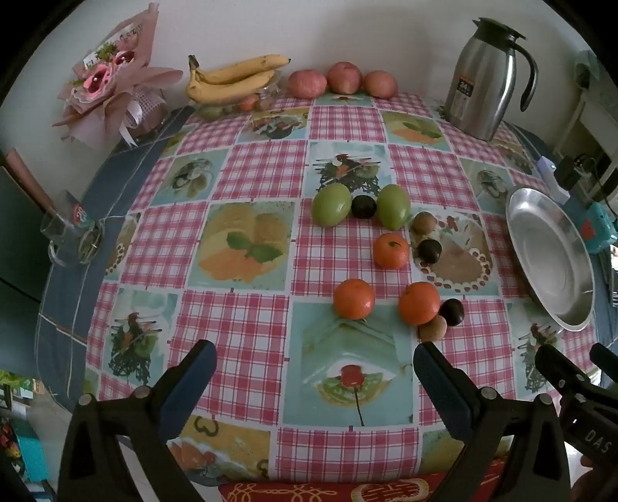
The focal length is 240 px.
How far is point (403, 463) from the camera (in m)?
0.150
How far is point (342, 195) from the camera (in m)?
0.240
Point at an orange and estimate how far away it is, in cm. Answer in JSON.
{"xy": [355, 297], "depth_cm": 19.8}
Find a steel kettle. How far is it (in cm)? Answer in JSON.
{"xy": [471, 107], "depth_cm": 29.8}
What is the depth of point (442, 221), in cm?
26.1
